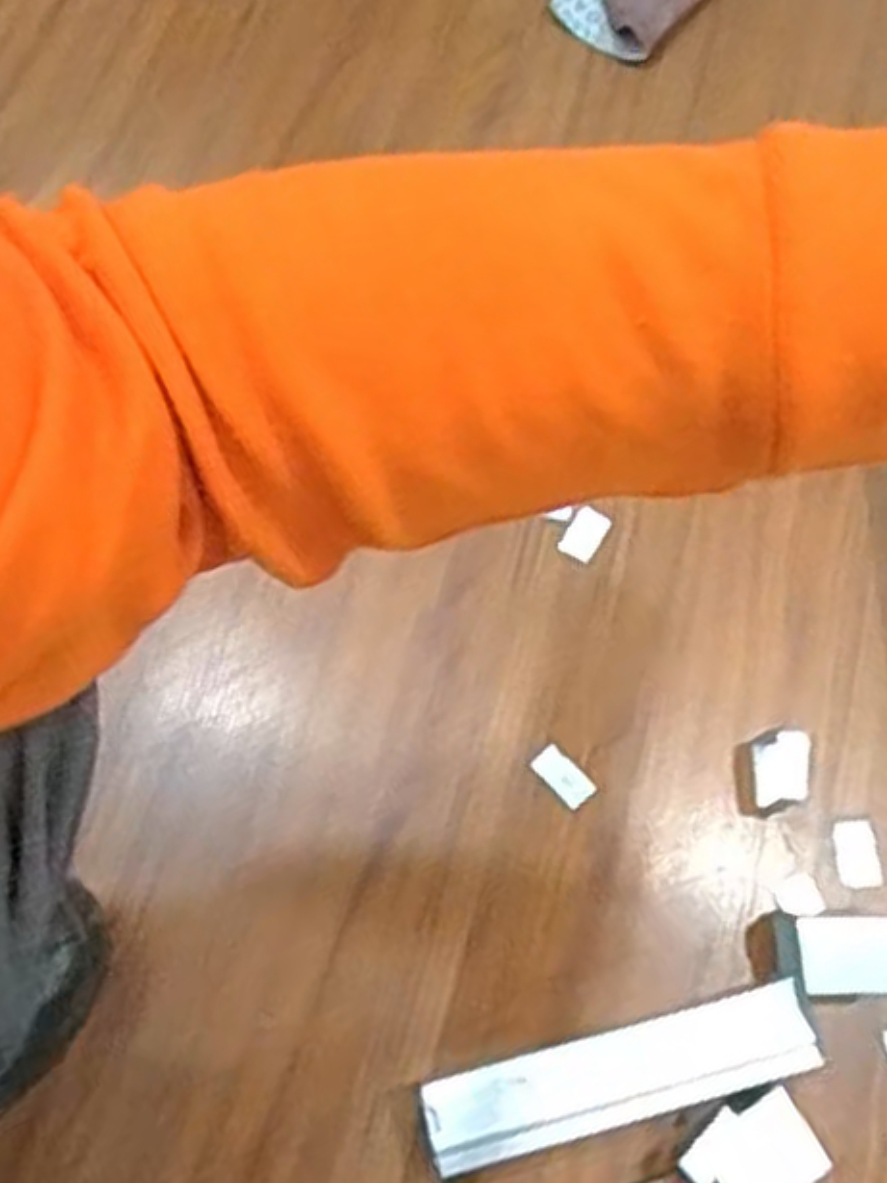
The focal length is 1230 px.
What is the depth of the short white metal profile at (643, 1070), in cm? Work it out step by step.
Edges: (426, 1140), (810, 1021)
Actual span ≈ 19.9 cm
Span in pixels = sqrt((810 - 426)^2 + (1140 - 1021)^2) = 402 px
Depth = focal length * actual span / span in pixels = 1230 * 19.9 / 402 = 60.9 cm
